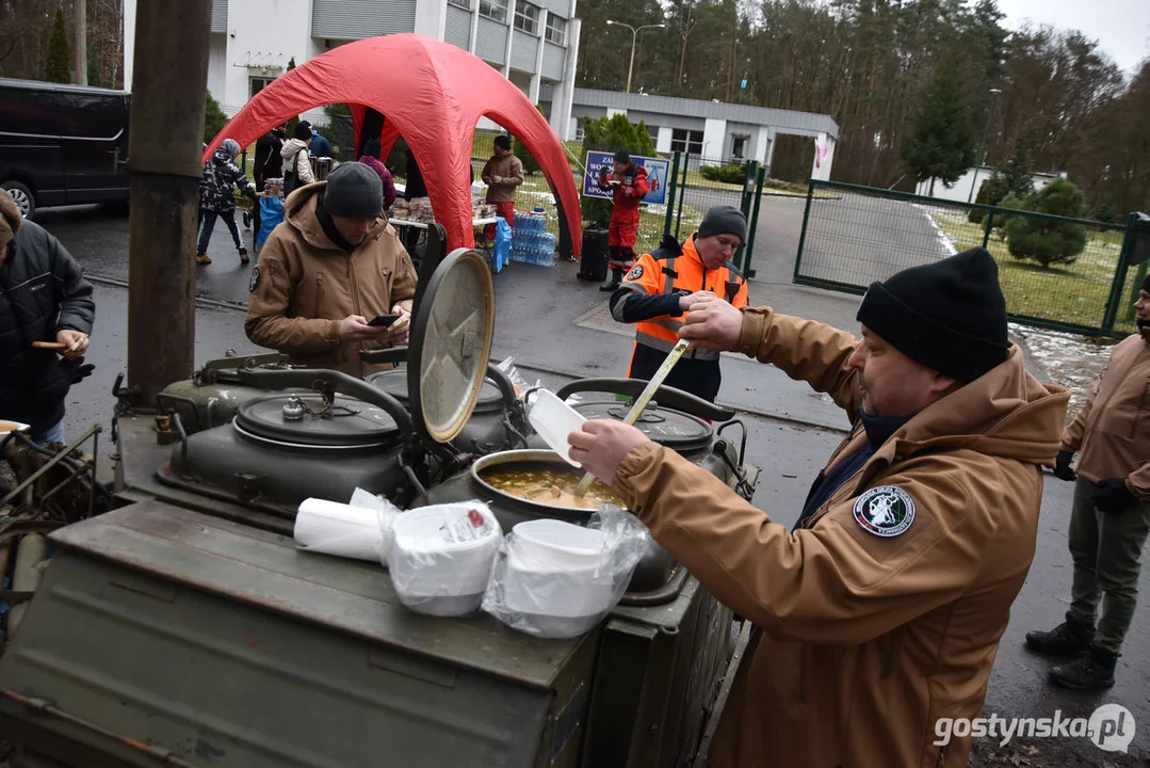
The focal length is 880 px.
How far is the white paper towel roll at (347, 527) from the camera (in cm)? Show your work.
Edges: (294, 522), (389, 538)
Actual span ≈ 22.4 cm
Span in pixels = √((389 - 294)² + (538 - 522)²) = 96 px
Distance = focal length · actual span / span in pixels = 880 · 22.4 / 96 = 205.3 cm
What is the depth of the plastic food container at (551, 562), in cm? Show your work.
Edges: (504, 580), (611, 580)
Actual span ≈ 21.9 cm
Span in pixels = 611 - 504 = 107 px
Distance = focal length · actual span / span in pixels = 880 · 21.9 / 107 = 180.1 cm
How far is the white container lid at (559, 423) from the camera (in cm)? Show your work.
Edges: (529, 393), (580, 466)
Actual span ≈ 21.1 cm
Span in pixels = √((580 - 529)² + (466 - 393)²) = 89 px
Distance = focal length · actual span / span in pixels = 880 · 21.1 / 89 = 208.6 cm
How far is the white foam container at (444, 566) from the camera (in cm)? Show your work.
Edges: (444, 503), (444, 617)
Actual span ≈ 23.6 cm
Span in pixels = 617 - 503 = 114 px
Distance = focal length · actual span / span in pixels = 880 · 23.6 / 114 = 182.2 cm
